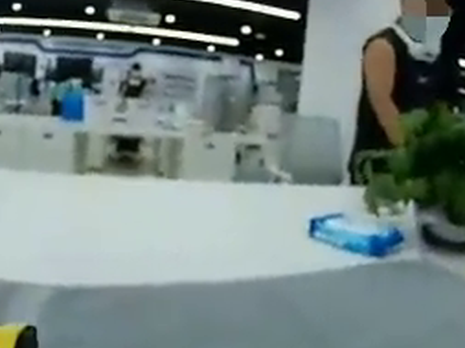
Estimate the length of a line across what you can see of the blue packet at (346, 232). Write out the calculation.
Physical size ~ 18.0 cm
Opposite edges: (308, 223), (399, 246)
Apparent size = sqrt((399 - 308)**2 + (246 - 223)**2) = 94 px
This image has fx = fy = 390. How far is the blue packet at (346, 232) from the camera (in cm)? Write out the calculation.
Depth = focal length * physical size / apparent size = 390 * 18.0 / 94 = 74.7 cm
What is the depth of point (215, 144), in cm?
296.2
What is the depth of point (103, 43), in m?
5.048
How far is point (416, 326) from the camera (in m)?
0.408
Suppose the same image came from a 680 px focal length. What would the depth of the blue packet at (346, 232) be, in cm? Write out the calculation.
Depth = focal length * physical size / apparent size = 680 * 18.0 / 94 = 130.2 cm
